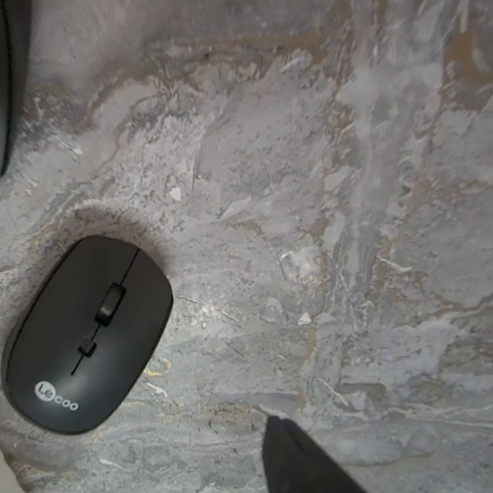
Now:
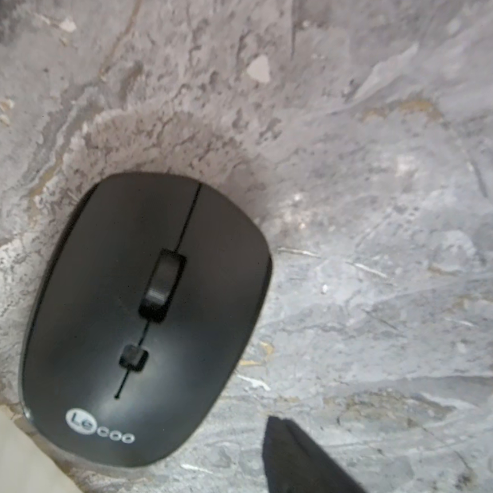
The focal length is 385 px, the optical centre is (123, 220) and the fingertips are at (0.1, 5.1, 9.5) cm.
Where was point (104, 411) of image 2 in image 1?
[62, 383]
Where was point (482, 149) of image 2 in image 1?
[282, 254]
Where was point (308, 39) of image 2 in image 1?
[200, 183]
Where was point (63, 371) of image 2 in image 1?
[39, 353]
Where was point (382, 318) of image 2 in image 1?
[236, 348]
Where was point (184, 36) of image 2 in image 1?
[139, 169]
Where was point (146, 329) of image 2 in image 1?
[97, 330]
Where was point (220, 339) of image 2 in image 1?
[139, 345]
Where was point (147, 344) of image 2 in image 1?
[97, 339]
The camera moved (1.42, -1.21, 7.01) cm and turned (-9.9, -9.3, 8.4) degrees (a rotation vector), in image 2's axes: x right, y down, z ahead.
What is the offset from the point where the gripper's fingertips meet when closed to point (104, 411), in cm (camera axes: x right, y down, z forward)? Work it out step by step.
Same point in image 1: (62, 383)
Lens distortion: small
Without the rotation = (62, 383) rotated by (9.9, 9.3, -8.4) degrees = (145, 311)
Shift in y = 311 - 411 = -100 px
Pixels from centre = 311 - 220 = 91 px
Depth = (focal length * move down - pixels from centre * move ahead) / shift = (385 * (-1.21) - 91 * 7.01) / (-100) = (-465.85 - 637.91) / (-100) = -1103.76 / (-100) = 11.0 cm
Right of the camera: about -0.6 cm
Down from the camera: about 5.1 cm
From the fingertips = (right, down, depth) - fingertips = (-0.6, 5.1, 11.0) - (0.1, 5.1, 9.5) = (-0.7, 0.0, 1.5) cm
Between the fingers? maybe
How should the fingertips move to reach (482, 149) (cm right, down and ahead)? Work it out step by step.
Same point in image 1: (282, 254)
Lens distortion: small
Without the rotation = (282, 254) rotated by (9.9, 9.3, -8.4) degrees = (361, 157)
Shift in x = 361 - 482 = -121 px
Pixels from centre = 361 - 123 = 238 px
Depth = (focal length * move right - pixels from centre * move ahead) / shift = (385 * 1.42 - 238 * 7.01) / (-121) = (546.7 - 1668.38) / (-121) = -1121.68 / (-121) = 9.3 cm
Right of the camera = (x - centre x) * depth / focal length = (482 - 123) * 9.3 / 385 = 8.7 cm
Down from the camera = (y - centre y) * depth / focal length = (149 - 220) * 9.3 / 385 = -1.7 cm
From the fingertips = (right, down, depth) - fingertips = (8.7, -1.7, 9.3) - (0.1, 5.1, 9.5) = (8.6, -6.8, -0.2) cm
Between the fingers? no
